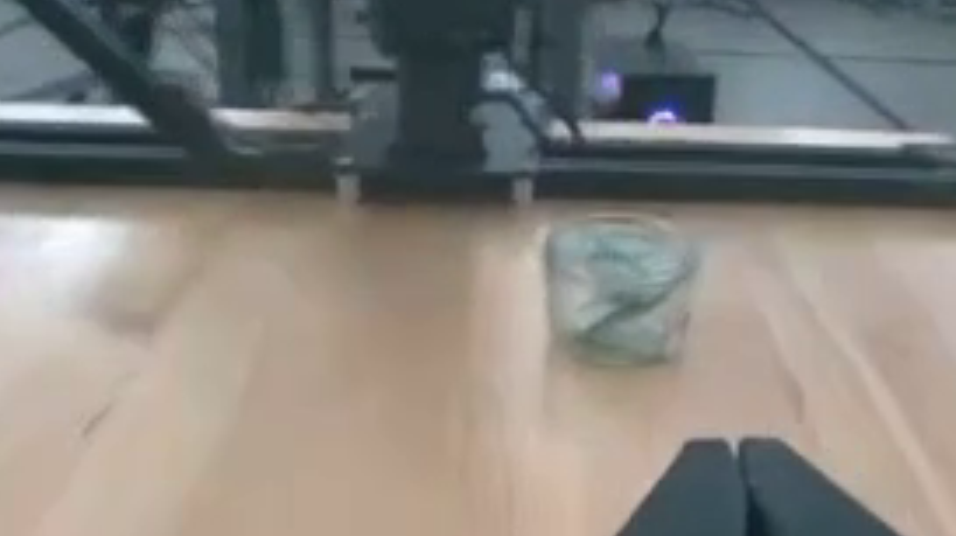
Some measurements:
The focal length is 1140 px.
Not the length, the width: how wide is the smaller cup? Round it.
Close to 7 cm.

